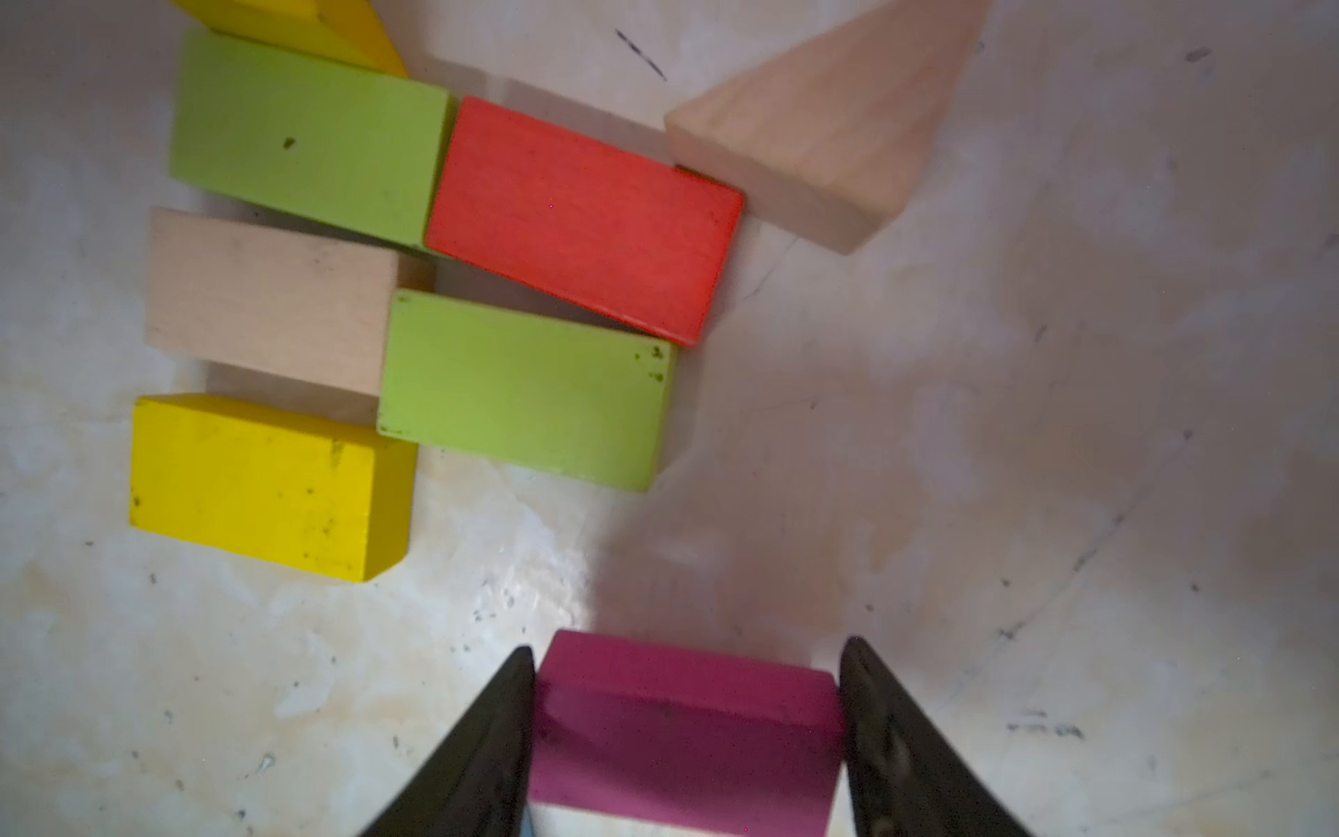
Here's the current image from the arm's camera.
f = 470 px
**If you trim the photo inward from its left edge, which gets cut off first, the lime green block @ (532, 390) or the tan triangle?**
the lime green block

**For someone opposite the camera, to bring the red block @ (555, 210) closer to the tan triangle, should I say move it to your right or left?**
left

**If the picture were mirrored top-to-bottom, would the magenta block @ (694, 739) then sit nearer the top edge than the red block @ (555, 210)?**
yes

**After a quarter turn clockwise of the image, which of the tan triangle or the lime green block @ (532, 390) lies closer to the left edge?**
the lime green block

